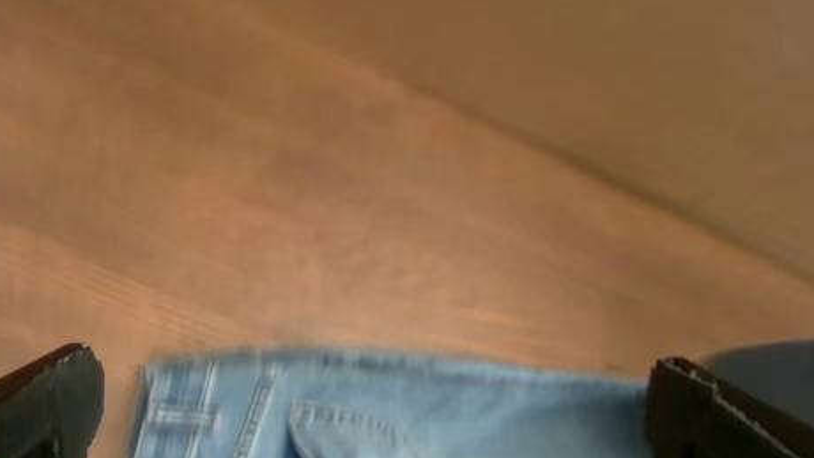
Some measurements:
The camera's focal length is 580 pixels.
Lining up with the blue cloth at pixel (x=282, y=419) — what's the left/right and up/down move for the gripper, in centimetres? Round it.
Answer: Left by 8 cm, down by 33 cm
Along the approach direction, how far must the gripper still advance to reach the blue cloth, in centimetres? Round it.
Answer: 27 cm
